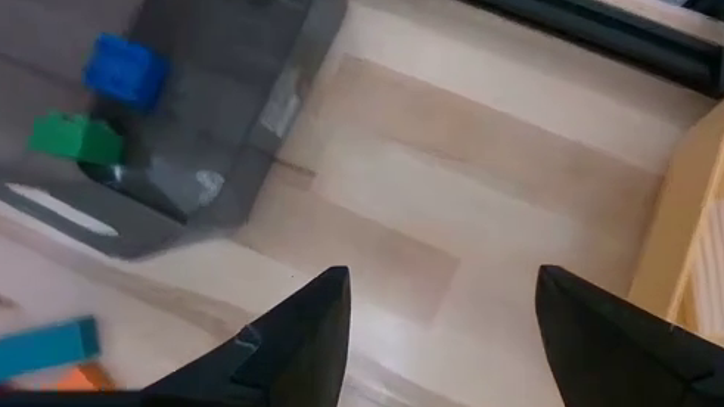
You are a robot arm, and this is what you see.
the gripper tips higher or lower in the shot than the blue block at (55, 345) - Higher.
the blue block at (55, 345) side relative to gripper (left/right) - Left.
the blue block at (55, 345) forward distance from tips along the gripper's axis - 13 cm.
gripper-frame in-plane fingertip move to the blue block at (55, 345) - Left 22 cm, down 11 cm.
